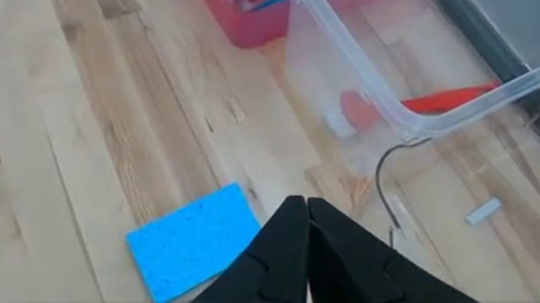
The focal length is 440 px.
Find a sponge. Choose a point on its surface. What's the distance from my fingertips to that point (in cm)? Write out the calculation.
Where the fingertips would meet: pixel (308, 214), depth ≈ 10.9 cm
Sponge: pixel (210, 242), depth ≈ 36.8 cm
Forward = object depth − fingertip depth = 36.8 − 10.9 = 25.9 cm
Right of the fingertips ≈ -5.6 cm
Down from the fingertips ≈ 6.8 cm
Straight-line distance = √(forward² + right² + down²) = √(25.9² + (-5.6)² + 6.8²) = 27.4 cm
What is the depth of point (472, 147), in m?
0.45
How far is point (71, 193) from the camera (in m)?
0.38
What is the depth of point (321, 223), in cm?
8.9
